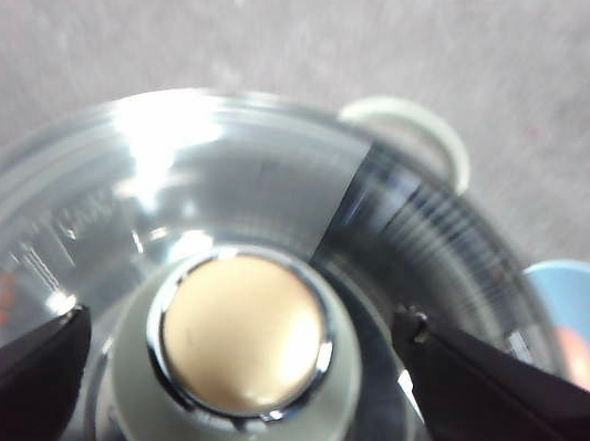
- What lateral correction lines the TCP up with the lid near <141, 184>?
- 4.4 cm to the left
- With 20 cm more along my pointing direction, would I still be short of the lid near <141, 184>? Return a boolean.
- False
- How far is the lid near <141, 184> displaced vertically from the end effector's aim, in the end effector frame?
- 0.9 cm up
